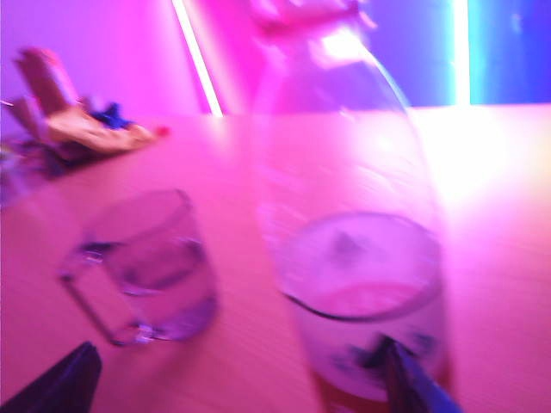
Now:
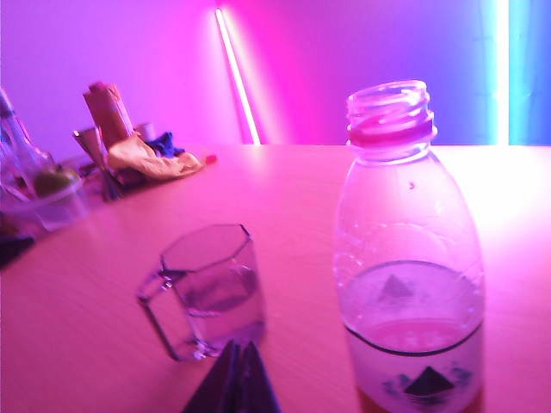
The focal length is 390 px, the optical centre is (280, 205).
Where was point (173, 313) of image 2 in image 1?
[117, 295]
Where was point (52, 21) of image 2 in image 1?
out of view
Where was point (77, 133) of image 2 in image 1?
[9, 103]
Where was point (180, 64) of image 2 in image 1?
[131, 33]
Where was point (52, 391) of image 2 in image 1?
out of view
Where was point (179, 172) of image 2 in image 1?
[128, 145]
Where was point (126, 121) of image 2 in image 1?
[65, 90]
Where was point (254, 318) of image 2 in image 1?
[203, 295]
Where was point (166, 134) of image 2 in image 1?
[113, 105]
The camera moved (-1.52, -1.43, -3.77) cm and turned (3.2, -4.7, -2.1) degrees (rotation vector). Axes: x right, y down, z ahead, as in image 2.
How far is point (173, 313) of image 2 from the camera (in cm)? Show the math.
Match in image 1: (117, 295)
Lens distortion: small
With the camera's turn undone = (117, 295) rotated by (-3.2, 4.7, 2.1) degrees = (148, 310)
Shift in x = 148 − 173 = -25 px
Pixels from centre = 148 − 280 = -132 px
Depth = (focal length × move right − pixels from centre × move ahead) ÷ shift = (390 × (-1.52) − (-132) × (-3.77)) ÷ (-25) = (-592.8 − 497.64) ÷ (-25) = -1090.44 ÷ (-25) = 43.6 cm
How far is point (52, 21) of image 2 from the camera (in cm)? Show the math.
Match in image 1: out of view, so can't triangulate
Depth by eye ≈ 148.9 cm
